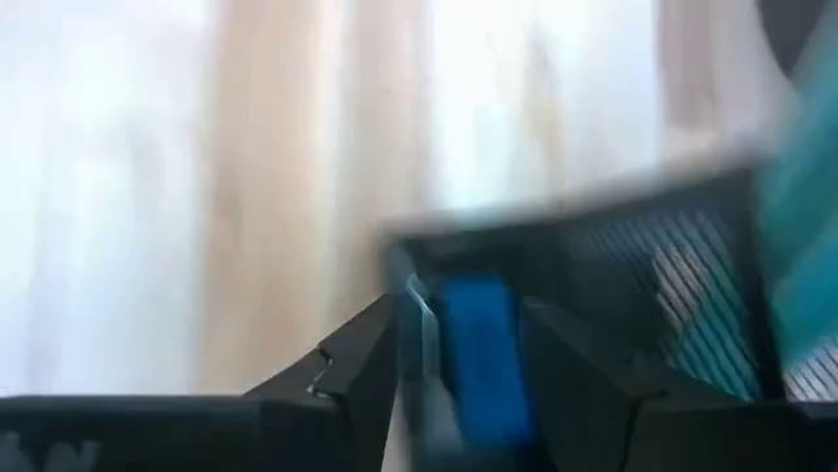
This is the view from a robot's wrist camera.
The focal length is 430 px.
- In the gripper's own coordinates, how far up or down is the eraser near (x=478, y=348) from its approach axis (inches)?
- 1.0 inches down
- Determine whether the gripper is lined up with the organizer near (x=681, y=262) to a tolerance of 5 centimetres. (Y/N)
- N
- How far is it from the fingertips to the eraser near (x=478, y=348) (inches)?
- 1.4 inches
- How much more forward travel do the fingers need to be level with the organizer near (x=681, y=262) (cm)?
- 5.5 centimetres
